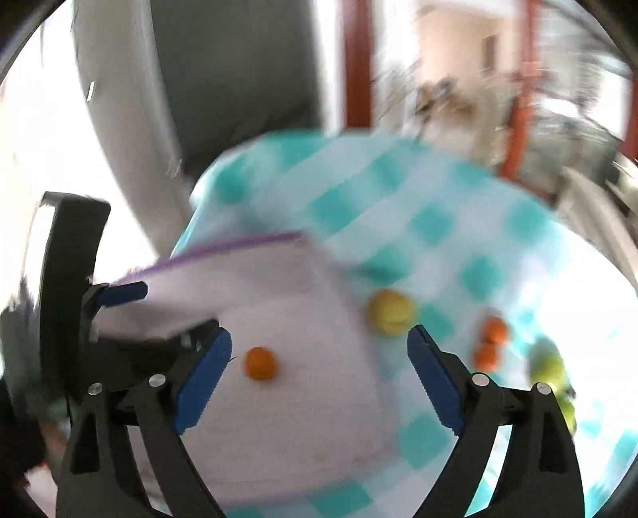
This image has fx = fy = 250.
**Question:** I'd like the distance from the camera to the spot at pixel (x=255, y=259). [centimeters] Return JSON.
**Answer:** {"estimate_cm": 31.2}

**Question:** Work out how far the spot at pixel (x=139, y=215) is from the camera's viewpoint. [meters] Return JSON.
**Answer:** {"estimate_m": 0.760}

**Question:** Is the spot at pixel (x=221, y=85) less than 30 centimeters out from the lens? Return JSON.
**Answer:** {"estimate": false}

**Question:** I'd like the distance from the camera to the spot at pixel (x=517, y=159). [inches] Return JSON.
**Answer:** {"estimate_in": 29.6}

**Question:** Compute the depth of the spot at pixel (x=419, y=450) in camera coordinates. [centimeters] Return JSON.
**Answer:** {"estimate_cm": 23.0}

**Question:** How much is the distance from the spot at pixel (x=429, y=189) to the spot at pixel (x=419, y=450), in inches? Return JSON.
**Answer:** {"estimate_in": 15.3}

